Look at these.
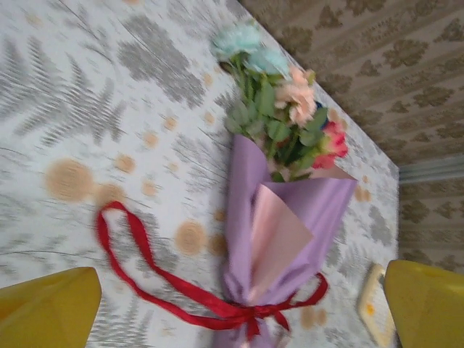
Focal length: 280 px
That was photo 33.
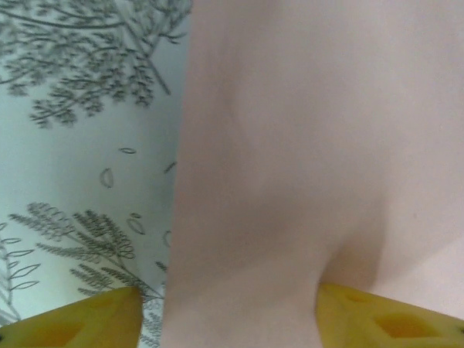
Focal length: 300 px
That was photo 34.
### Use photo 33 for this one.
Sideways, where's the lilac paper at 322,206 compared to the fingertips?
104 millimeters right

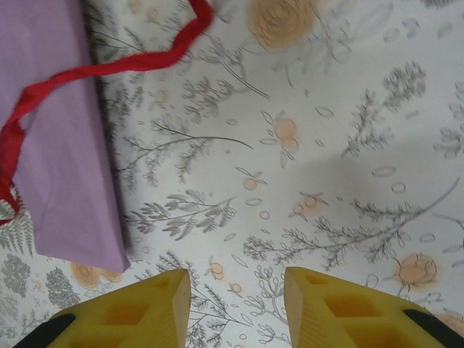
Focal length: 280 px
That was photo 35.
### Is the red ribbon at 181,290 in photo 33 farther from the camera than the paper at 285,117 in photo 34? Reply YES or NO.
YES

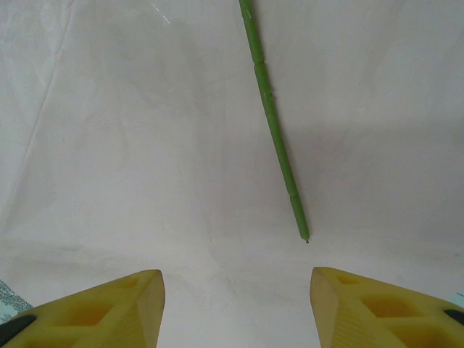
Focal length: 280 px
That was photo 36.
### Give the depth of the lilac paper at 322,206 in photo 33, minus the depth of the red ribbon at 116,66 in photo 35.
131 millimeters

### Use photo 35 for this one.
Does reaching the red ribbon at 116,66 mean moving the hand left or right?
left

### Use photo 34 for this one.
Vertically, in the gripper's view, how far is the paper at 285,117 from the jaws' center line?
55 millimeters up

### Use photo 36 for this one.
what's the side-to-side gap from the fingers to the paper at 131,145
68 millimeters left

